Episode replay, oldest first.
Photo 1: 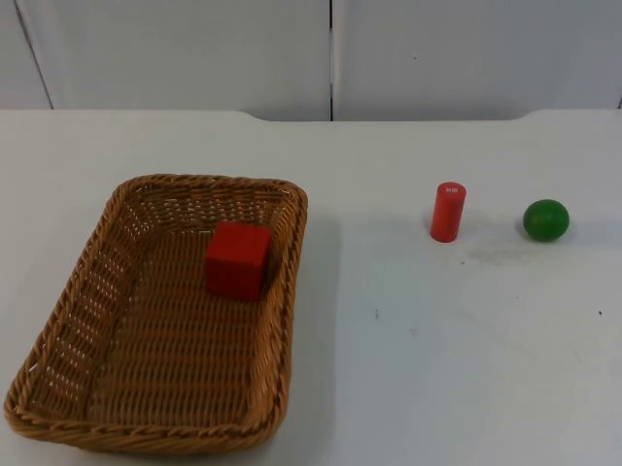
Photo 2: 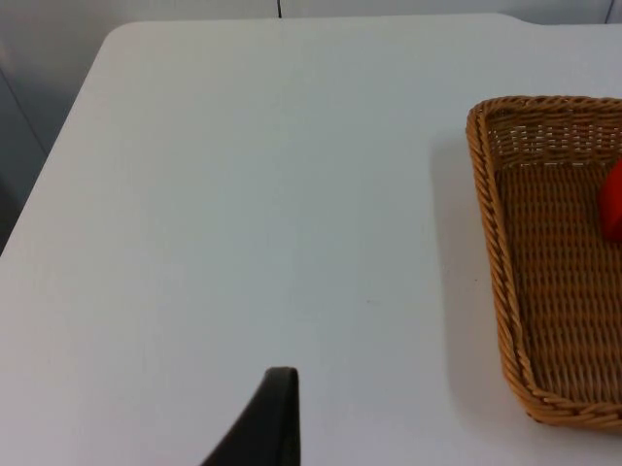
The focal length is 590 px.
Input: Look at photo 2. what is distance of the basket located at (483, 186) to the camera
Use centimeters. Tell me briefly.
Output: It's roughly 45.8 cm from the lens.
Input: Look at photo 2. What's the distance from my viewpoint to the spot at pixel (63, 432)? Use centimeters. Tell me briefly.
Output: It's roughly 40.9 cm from the lens.
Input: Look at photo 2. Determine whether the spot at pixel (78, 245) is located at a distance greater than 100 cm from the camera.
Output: no
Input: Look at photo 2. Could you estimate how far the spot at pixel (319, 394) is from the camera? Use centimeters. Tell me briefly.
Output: It's about 42.0 cm away.
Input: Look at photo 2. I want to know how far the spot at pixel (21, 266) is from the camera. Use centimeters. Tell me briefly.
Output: 50.2 cm, roughly.
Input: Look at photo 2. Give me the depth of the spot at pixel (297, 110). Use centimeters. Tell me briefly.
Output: It's about 62.3 cm away.
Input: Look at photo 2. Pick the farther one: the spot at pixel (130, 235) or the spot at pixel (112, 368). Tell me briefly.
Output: Farther: the spot at pixel (130, 235)
